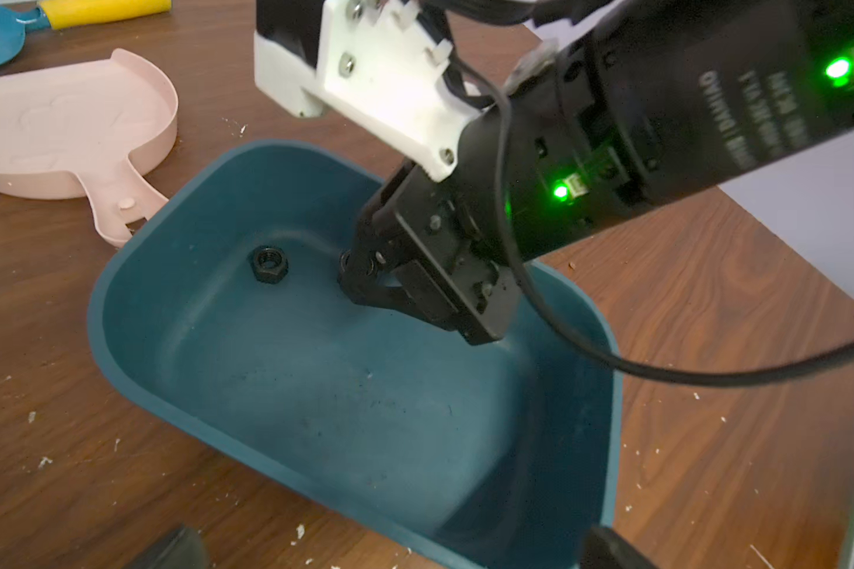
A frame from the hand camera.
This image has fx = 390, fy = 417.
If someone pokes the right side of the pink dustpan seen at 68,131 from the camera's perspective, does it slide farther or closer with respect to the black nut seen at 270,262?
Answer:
farther
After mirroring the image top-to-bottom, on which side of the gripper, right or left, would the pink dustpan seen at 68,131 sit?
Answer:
left
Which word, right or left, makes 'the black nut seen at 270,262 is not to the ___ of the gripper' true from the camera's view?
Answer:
right
